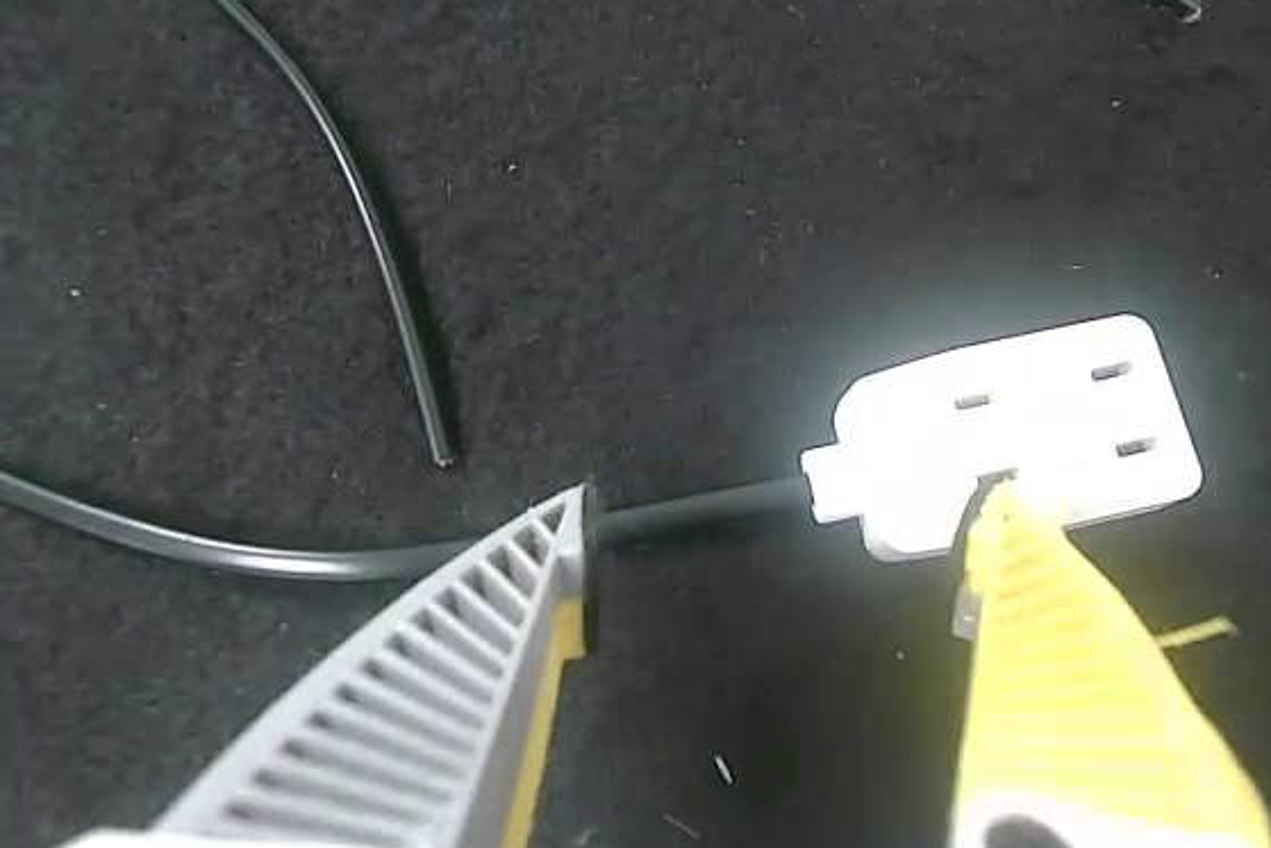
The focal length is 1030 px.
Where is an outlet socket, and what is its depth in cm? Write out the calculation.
Pixel: (1010, 435)
Opposite edges: (809, 480), (1178, 403)
Size in pixels = sqrt((1178 - 809)**2 + (480 - 403)**2) = 377 px
True size ~ 5.6 cm
Depth = focal length * true size / size in pixels = 1030 * 5.6 / 377 = 15.3 cm
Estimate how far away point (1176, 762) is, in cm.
8.4
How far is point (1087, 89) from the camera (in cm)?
19.4
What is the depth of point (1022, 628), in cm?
10.7
